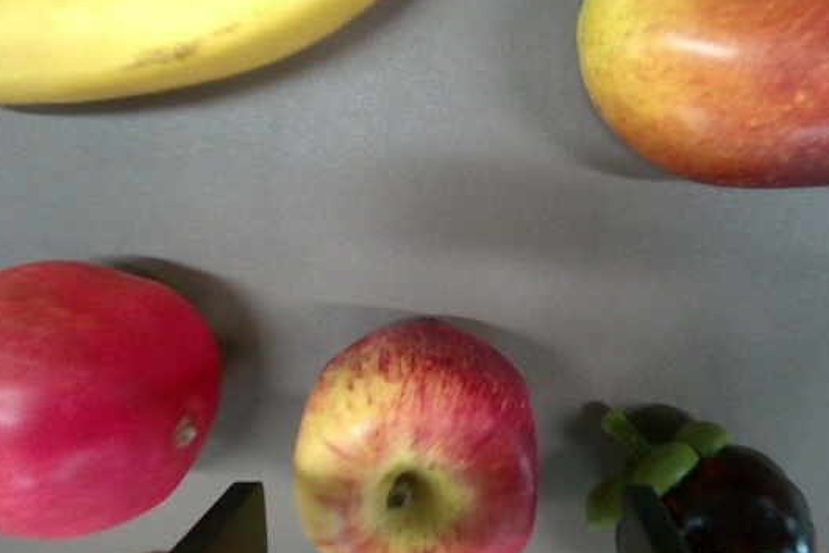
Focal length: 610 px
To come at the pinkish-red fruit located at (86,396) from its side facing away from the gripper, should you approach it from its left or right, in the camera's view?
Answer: Left.
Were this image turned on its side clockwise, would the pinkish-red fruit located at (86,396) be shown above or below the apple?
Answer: Above.
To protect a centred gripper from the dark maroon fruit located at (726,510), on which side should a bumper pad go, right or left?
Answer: Right.
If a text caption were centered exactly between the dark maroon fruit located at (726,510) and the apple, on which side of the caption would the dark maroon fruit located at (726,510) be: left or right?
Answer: Right.
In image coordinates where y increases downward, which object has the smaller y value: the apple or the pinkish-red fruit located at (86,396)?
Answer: The pinkish-red fruit.
